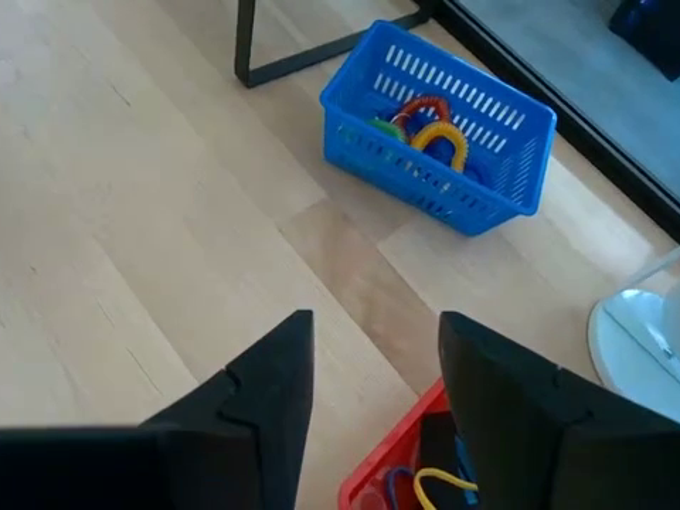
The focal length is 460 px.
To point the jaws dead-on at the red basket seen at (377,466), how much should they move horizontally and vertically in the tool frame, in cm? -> Right 0.6 cm; down 10.5 cm.
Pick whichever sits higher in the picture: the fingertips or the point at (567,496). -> The fingertips.
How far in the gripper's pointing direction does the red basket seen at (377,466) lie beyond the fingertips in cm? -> 6.3 cm.
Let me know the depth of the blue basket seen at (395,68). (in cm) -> 35.9 cm.
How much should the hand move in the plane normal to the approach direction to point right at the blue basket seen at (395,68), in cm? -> Right 3.3 cm; up 6.5 cm.
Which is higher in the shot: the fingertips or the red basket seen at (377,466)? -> The fingertips.
